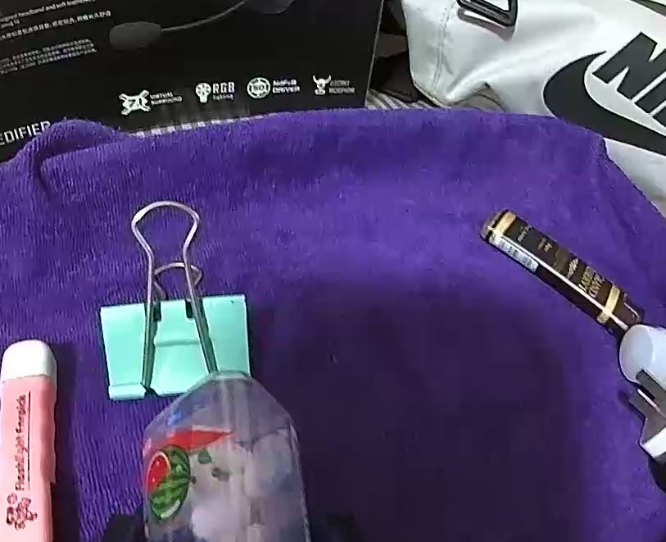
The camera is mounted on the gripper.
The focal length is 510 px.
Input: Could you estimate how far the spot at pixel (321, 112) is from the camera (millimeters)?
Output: 199 mm
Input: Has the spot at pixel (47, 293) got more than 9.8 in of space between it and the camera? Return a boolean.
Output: false
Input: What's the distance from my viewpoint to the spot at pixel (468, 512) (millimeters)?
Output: 128 mm
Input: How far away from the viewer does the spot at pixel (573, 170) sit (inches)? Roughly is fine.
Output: 9 in
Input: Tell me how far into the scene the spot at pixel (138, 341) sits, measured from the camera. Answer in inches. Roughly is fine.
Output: 5 in
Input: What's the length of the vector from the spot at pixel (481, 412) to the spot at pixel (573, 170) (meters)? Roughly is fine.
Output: 0.16 m
